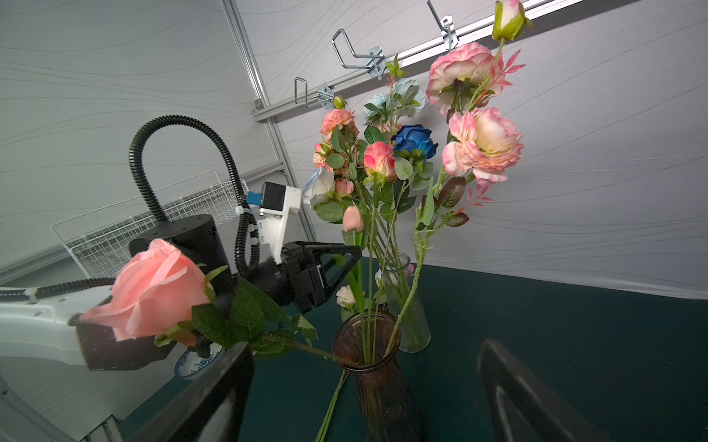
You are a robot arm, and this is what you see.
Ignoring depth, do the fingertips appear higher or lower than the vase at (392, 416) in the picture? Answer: Higher
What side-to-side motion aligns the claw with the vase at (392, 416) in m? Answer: Right: 0.043 m
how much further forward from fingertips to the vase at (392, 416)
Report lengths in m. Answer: 0.142 m
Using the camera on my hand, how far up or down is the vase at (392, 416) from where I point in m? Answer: Down: 0.323 m
